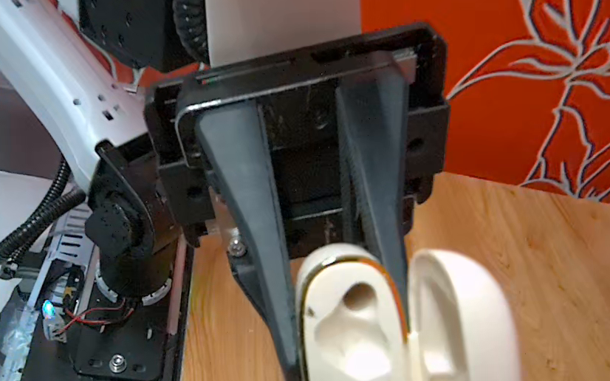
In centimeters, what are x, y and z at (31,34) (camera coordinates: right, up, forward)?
(-20.2, 10.6, 36.3)

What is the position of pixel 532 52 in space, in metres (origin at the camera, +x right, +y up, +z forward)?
(0.285, 0.158, 0.716)

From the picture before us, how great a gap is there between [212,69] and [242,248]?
0.06 metres

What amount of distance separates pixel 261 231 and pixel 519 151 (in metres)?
0.76

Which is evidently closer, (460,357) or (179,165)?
(460,357)

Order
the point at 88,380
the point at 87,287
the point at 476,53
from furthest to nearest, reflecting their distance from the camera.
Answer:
the point at 476,53
the point at 87,287
the point at 88,380

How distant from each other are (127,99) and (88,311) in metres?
0.17

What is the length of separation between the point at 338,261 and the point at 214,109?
6.8cm

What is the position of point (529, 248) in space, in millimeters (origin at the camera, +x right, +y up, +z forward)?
(280, -74, 666)

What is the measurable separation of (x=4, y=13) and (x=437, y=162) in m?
0.34

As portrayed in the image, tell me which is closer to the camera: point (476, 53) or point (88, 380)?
point (88, 380)

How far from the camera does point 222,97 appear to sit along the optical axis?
0.16 metres

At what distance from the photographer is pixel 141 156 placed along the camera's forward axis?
0.36 metres

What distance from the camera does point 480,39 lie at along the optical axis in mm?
696

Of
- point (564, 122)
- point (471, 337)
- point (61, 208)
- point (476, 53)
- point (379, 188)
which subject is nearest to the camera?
point (471, 337)

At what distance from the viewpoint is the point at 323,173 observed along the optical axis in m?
0.18

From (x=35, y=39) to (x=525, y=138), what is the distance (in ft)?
2.22

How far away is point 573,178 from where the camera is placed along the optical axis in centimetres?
85.2

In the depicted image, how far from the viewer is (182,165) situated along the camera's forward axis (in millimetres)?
172

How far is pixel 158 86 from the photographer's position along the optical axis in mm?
170

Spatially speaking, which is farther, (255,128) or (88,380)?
(88,380)

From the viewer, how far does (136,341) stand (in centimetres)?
39.4

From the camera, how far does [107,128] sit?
354 mm
